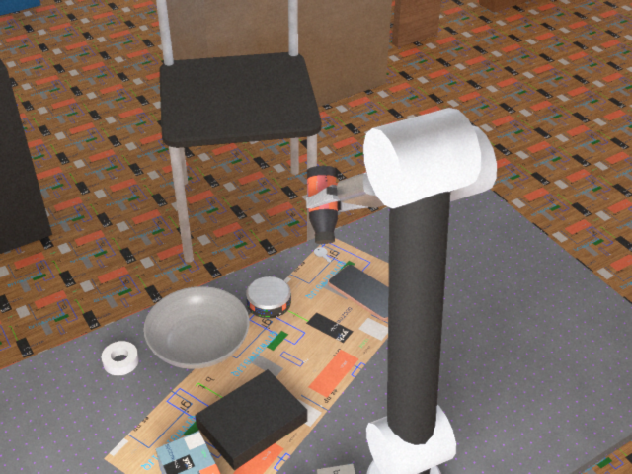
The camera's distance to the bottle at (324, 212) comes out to 127 cm.
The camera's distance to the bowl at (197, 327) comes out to 157 cm.
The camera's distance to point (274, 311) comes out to 158 cm.
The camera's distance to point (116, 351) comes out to 152 cm.
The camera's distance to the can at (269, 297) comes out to 158 cm.
